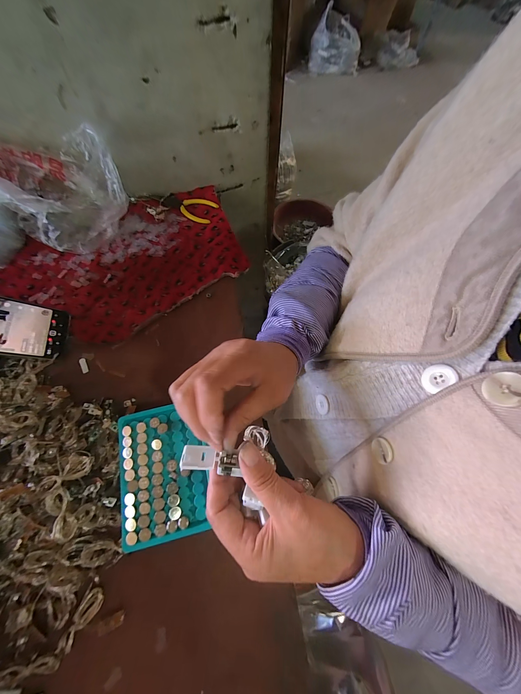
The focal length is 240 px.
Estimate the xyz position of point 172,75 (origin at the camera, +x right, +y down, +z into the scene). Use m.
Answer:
(-0.121, -0.375, 0.333)

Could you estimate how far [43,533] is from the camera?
24.6 cm

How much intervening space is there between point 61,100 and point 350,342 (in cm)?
49.5

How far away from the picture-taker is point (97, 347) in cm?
35.3

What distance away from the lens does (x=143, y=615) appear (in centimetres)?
24.7

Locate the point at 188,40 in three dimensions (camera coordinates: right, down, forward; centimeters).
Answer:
(-9.1, -39.0, 30.8)

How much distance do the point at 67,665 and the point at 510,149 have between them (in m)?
0.559

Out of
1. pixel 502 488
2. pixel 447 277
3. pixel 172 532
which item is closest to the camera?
pixel 502 488

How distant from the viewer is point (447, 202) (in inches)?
7.39

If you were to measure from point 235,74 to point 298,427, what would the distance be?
1.690 feet

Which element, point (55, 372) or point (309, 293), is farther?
point (55, 372)

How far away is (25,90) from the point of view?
311 mm

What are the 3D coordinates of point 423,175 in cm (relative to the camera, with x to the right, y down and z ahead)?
(13.1, -13.7, 19.3)

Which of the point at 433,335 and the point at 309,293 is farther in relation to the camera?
the point at 309,293

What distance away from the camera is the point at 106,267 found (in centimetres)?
40.0

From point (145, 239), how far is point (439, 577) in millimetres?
552

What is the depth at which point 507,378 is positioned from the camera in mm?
151

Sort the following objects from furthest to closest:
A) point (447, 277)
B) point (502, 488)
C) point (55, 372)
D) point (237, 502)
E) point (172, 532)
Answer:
1. point (55, 372)
2. point (172, 532)
3. point (237, 502)
4. point (447, 277)
5. point (502, 488)

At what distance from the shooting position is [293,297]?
30.1cm

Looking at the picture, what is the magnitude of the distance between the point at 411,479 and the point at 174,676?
29.3 centimetres

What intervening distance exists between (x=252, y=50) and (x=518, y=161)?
0.379 m

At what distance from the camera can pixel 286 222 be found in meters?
1.411

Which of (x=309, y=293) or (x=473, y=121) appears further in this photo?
(x=309, y=293)
